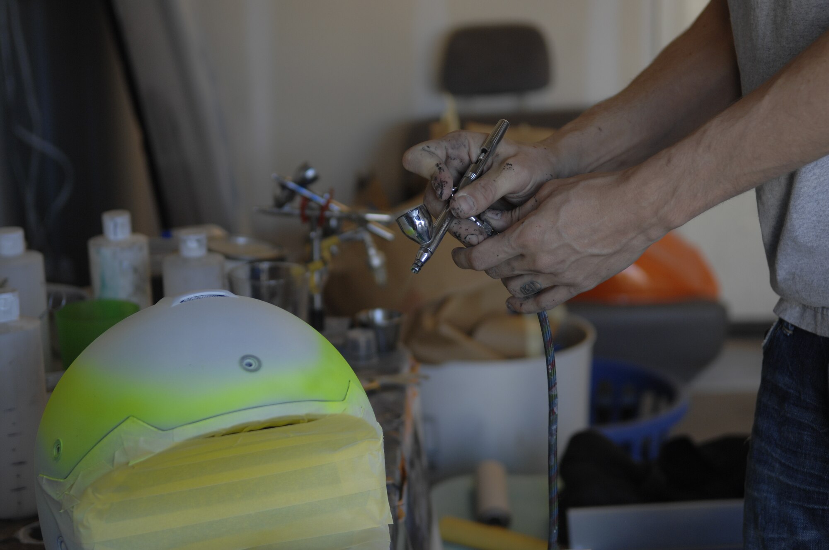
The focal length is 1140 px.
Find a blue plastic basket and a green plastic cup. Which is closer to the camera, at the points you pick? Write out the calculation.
Blue plastic basket: pixel (634, 406), depth ≈ 255.6 cm
Green plastic cup: pixel (87, 324), depth ≈ 142.5 cm
Compare the depths: 142.5 < 255.6
Closer to the camera: green plastic cup
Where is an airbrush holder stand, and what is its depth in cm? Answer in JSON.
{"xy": [328, 229], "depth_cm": 169.8}
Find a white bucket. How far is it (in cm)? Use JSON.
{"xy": [505, 406], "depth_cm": 207.0}
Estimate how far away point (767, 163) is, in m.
1.236
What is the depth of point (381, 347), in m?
1.687
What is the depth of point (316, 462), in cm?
119.9
